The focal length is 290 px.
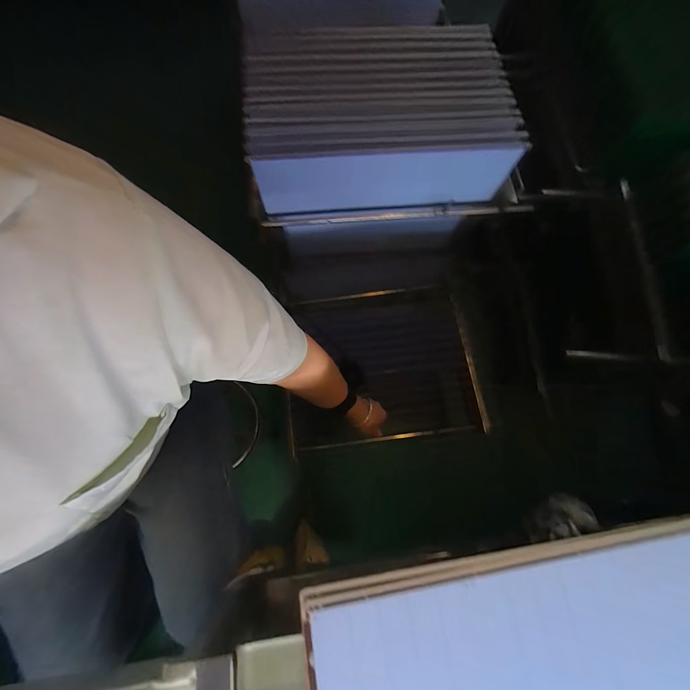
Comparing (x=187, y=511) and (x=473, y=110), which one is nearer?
(x=187, y=511)

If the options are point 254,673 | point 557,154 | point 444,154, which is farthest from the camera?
point 557,154

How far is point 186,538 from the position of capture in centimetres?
41.2

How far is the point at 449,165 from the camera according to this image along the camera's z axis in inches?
22.23

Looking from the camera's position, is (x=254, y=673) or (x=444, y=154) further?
(x=444, y=154)

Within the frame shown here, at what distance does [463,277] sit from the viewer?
0.932 meters

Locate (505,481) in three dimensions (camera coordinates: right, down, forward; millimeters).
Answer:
(426, 363, 776)

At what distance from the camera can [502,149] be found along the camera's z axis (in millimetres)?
548

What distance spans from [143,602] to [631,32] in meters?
1.249

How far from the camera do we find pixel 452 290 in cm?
96.9

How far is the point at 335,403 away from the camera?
486 millimetres

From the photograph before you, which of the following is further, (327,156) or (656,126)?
(656,126)

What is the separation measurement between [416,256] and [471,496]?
0.704 m

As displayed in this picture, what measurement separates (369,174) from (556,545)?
0.624 metres

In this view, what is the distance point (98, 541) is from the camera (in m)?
0.451

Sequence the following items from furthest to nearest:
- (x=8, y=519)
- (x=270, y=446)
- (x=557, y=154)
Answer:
1. (x=270, y=446)
2. (x=557, y=154)
3. (x=8, y=519)

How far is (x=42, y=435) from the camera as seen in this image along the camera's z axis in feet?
0.550

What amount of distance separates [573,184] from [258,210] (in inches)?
30.34

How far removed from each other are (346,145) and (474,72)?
33.9 centimetres

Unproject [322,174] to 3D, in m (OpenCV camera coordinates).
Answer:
(-0.044, -0.328, 0.563)

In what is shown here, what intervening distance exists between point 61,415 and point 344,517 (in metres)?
0.863

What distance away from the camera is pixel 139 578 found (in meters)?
0.447

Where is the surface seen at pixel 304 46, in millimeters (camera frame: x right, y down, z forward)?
(-81, -603, 592)
